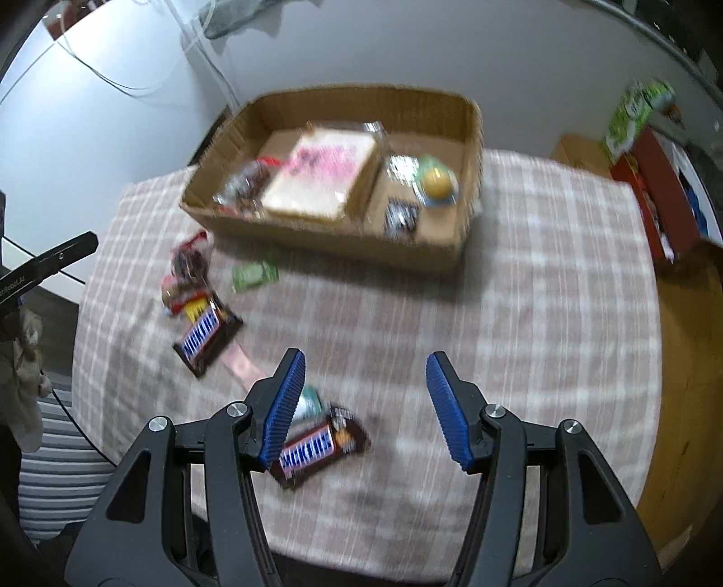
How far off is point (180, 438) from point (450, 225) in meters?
0.230

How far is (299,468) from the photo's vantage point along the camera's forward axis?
16.6cm

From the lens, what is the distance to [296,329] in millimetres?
224

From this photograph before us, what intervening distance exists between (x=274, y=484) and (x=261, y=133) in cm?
38.0

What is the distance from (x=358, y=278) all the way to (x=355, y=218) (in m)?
0.050

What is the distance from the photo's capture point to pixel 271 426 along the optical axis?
7.2cm

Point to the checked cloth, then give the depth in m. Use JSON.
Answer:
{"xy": [542, 293], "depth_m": 0.196}

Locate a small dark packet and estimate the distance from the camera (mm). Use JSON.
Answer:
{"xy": [401, 217], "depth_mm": 222}

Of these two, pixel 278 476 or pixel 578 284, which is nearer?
pixel 278 476

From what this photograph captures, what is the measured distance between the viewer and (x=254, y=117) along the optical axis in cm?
27.9

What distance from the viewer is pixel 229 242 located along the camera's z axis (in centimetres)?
26.8

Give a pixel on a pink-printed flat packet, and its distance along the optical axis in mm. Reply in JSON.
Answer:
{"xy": [323, 173], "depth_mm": 225}

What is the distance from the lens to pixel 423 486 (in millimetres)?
162

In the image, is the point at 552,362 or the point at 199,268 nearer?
the point at 552,362

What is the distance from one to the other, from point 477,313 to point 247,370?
193mm

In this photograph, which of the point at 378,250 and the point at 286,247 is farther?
the point at 286,247

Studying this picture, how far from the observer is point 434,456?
0.169m

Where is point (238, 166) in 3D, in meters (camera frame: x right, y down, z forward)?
(-0.145, -0.139, 0.282)

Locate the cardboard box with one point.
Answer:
(470, 148)

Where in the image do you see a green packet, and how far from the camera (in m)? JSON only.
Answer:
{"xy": [254, 275], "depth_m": 0.244}

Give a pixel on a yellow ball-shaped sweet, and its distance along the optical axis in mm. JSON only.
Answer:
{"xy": [437, 181], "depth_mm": 219}

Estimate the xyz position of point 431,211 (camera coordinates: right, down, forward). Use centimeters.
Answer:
(6.0, -6.5, 23.2)

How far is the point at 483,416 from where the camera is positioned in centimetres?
7.2
